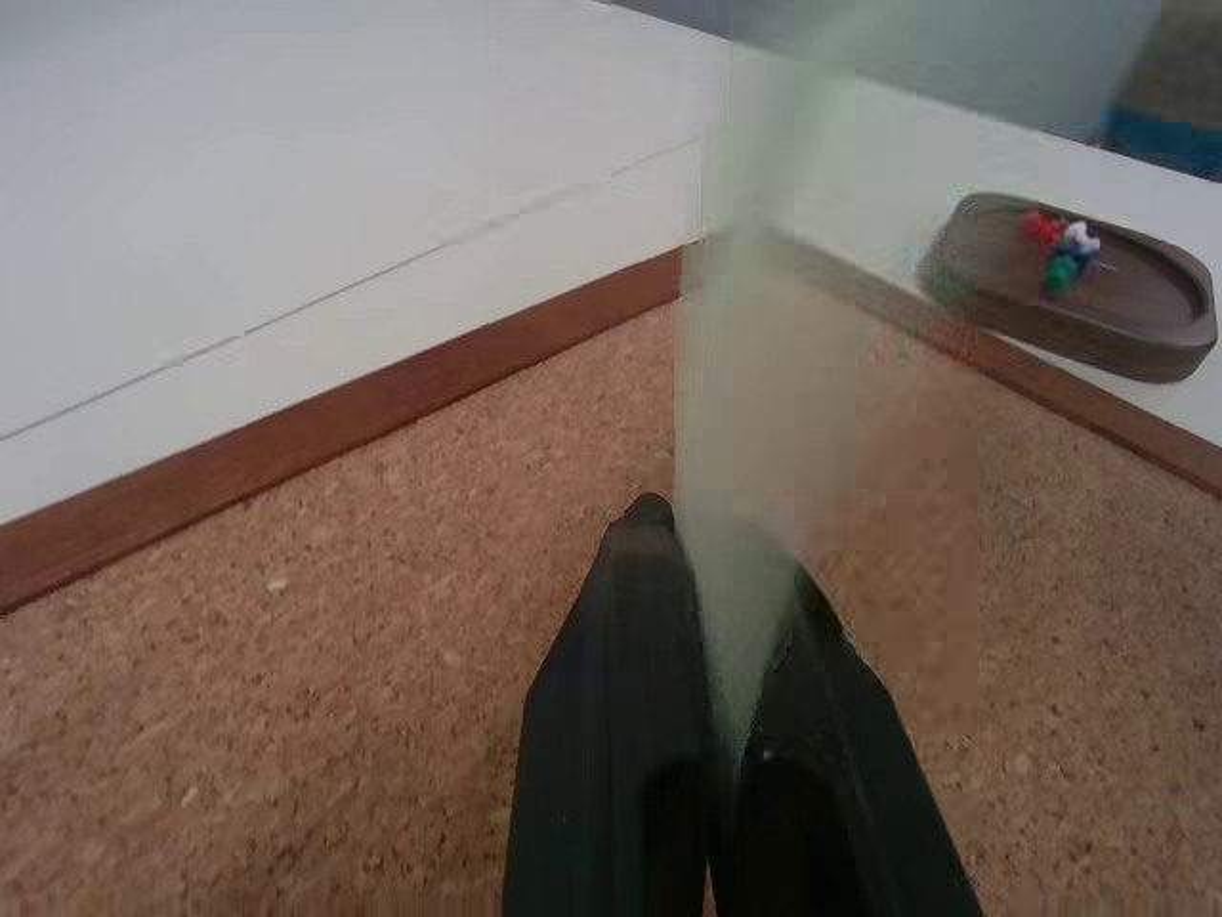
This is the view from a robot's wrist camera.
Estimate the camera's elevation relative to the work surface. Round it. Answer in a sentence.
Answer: The lens's height over the work surface is 0.12 metres.
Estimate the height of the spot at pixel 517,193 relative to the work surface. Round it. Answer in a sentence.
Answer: The spot at pixel 517,193 is 0.00 metres above the work surface.
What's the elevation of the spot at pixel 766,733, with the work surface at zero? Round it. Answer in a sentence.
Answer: Relative to the work surface, the height of the spot at pixel 766,733 is 0.06 metres.
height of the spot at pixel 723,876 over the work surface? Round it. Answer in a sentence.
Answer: The spot at pixel 723,876 is 0.05 metres above the work surface.
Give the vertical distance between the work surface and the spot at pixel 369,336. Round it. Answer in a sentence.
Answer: The spot at pixel 369,336 is 0.00 metres above the work surface.
